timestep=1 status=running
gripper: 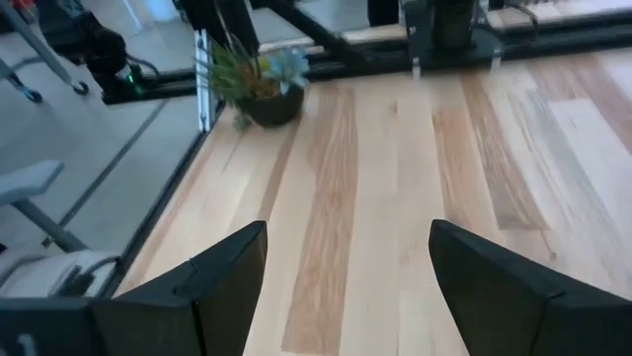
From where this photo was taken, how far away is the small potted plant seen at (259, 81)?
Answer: approx. 398 millimeters
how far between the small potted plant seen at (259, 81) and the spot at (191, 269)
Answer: approx. 360 millimeters
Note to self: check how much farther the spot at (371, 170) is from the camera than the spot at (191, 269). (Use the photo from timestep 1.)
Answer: approx. 292 millimeters
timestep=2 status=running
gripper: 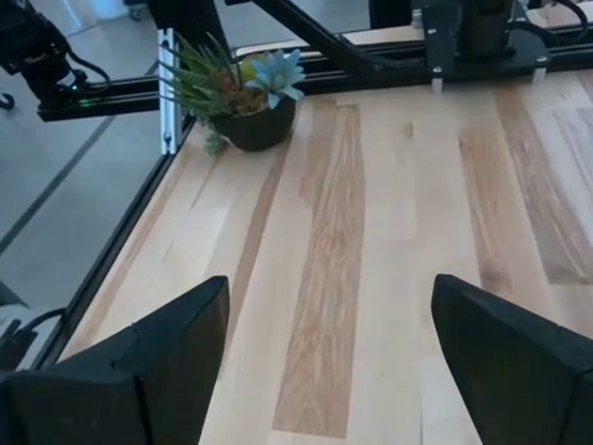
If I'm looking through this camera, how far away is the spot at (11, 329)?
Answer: approx. 294 millimeters
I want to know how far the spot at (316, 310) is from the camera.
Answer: approx. 300 millimeters
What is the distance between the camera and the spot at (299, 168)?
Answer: approx. 422 millimeters
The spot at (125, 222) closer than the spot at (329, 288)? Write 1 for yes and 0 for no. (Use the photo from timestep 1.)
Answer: 0
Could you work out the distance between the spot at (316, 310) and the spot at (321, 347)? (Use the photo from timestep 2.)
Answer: approx. 30 millimeters
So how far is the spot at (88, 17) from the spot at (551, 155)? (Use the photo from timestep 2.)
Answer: approx. 4355 millimeters
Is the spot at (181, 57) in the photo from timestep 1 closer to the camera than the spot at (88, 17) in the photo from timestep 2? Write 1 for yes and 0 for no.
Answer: 1
